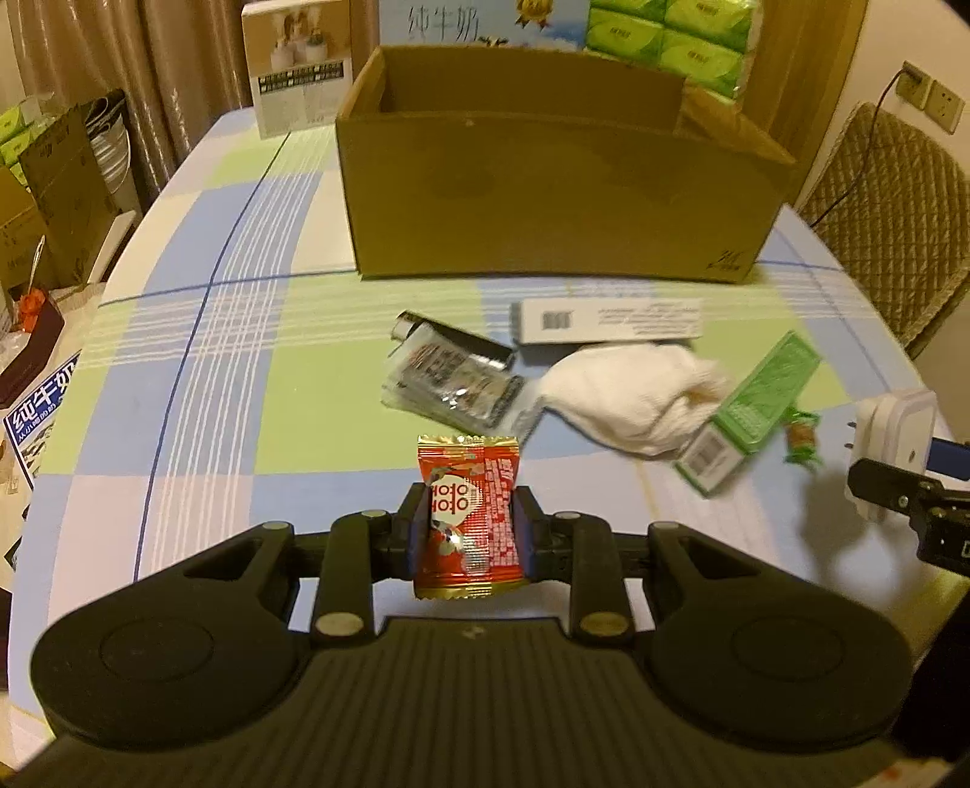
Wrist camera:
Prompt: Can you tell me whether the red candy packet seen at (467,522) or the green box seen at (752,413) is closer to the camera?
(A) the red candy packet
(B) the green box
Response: A

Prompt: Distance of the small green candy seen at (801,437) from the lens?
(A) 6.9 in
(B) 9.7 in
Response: B

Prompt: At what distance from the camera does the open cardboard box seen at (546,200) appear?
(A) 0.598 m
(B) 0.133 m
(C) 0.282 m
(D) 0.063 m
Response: C

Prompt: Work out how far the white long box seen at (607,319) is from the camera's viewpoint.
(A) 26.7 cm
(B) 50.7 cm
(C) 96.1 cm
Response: A

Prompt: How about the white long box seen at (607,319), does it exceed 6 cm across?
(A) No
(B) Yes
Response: A

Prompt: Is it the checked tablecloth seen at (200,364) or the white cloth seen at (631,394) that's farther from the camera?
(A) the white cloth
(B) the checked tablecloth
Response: B

